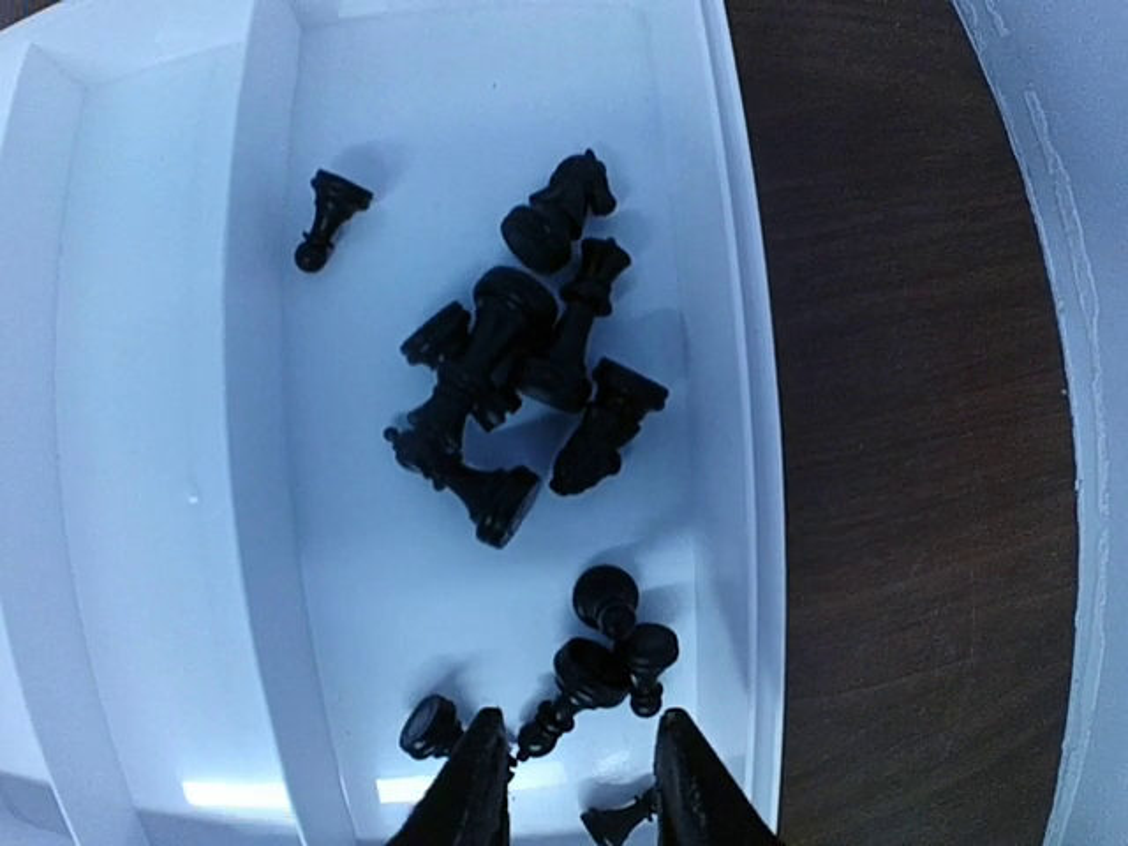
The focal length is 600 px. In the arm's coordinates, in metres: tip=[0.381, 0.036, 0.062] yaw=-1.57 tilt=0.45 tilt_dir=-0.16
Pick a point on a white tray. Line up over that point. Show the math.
White tray: at (259, 624)
Spot straight below the gripper: (569, 661)
Error right in the image ~ -0.068 m
Error up in the image ~ 0.011 m
Image right, in the arm's axes = (cos(yaw), sin(yaw)) = (cos(-1.57), sin(-1.57)) = (0.001, -1.000)
Image up, in the arm's axes = (-sin(yaw), cos(yaw)) = (1.000, 0.001)
Move = error right * image right + error up * image up = -0.068 * (0.001, -1.000) + 0.011 * (1.000, 0.001) = (0.011, 0.068) m
Target = tip + move = (0.381, 0.036) + (0.011, 0.068) = (0.392, 0.104) m
Distance to move = sqrt(0.011**2 + 0.068**2) = 0.069 m
Already lined up (within 0.02 m)? 0.069 >= 0.02, so no
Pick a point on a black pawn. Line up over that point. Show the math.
Black pawn: at (339, 198)
Spot straight below the gripper: (569, 661)
Error right in the image ~ -0.051 m
Error up in the image ~ 0.108 m
Image right, in the arm's axes = (cos(yaw), sin(yaw)) = (cos(-1.57), sin(-1.57)) = (0.001, -1.000)
Image up, in the arm's axes = (-sin(yaw), cos(yaw)) = (1.000, 0.001)
Move = error right * image right + error up * image up = -0.051 * (0.001, -1.000) + 0.108 * (1.000, 0.001) = (0.108, 0.051) m
Target = tip + move = (0.381, 0.036) + (0.108, 0.051) = (0.489, 0.087) m
Distance to move = sqrt(0.108**2 + 0.051**2) = 0.119 m
Already lined up (within 0.02 m)? 0.119 >= 0.02, so no
